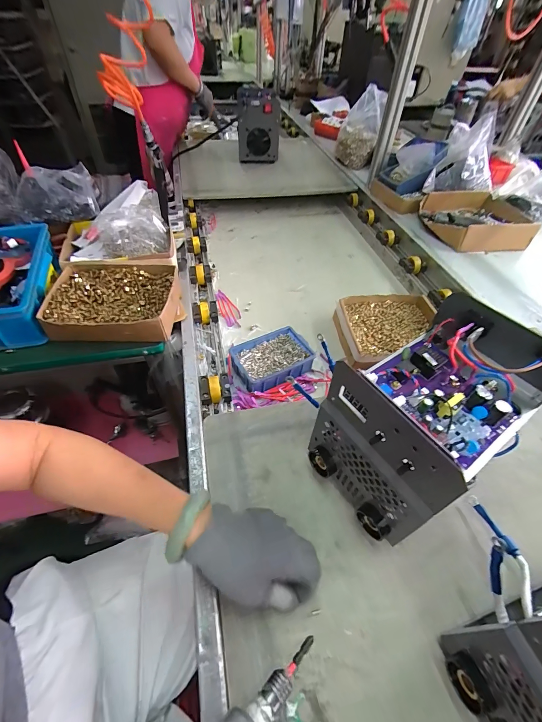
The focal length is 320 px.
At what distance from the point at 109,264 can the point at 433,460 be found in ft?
2.108

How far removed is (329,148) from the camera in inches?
55.29

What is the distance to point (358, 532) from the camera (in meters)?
0.385

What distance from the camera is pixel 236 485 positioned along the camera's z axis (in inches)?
16.21

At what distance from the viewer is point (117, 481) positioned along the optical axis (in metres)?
0.323

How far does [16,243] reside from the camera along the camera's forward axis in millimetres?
635

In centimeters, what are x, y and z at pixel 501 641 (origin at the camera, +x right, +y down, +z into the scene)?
(19.9, 24.2, 27.6)

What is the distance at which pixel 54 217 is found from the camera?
0.721 metres

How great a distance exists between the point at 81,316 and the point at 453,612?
2.154 ft

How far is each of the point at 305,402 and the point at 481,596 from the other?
304 mm

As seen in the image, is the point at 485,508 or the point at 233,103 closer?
the point at 485,508

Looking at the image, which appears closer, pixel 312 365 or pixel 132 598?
pixel 132 598

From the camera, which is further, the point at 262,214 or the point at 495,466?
the point at 262,214

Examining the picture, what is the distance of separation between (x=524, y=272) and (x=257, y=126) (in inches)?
37.75

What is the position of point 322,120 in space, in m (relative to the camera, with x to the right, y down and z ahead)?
(0.232, -1.073, 1.426)

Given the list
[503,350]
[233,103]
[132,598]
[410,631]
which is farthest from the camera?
[233,103]

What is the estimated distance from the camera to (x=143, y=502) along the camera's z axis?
1.062 feet

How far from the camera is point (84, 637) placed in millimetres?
339

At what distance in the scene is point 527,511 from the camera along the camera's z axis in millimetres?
405

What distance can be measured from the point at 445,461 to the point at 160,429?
778 millimetres

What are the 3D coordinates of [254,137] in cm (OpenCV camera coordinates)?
(-5.9, -80.3, 114.9)

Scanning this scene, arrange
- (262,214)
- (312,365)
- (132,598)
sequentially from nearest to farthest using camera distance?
(132,598) < (312,365) < (262,214)

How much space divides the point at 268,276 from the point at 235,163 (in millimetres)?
624
